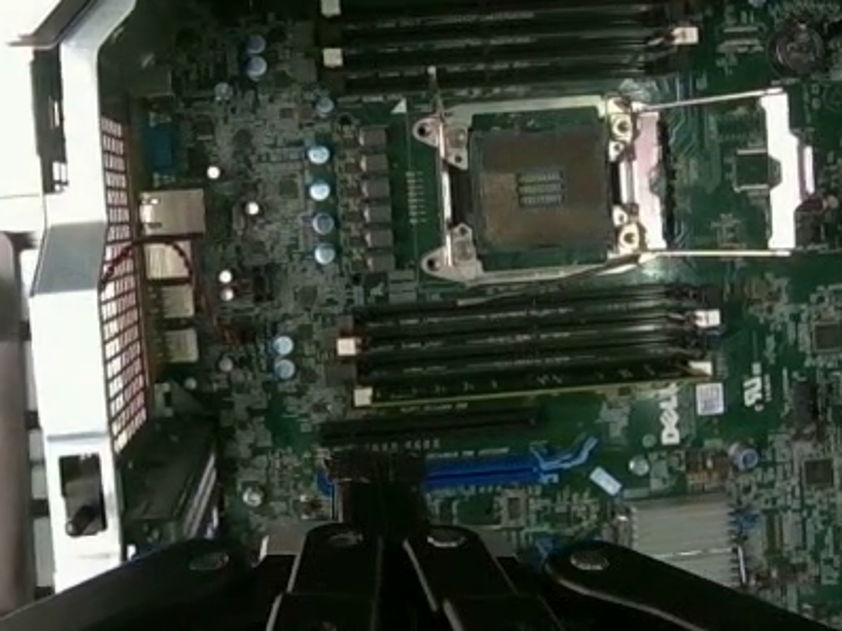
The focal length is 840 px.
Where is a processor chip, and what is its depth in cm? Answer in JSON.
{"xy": [542, 183], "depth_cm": 34.9}
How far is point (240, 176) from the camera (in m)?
0.348
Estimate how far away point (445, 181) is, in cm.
34.4
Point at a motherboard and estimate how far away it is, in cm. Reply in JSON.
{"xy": [525, 233], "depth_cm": 34.9}
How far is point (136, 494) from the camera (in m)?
0.257
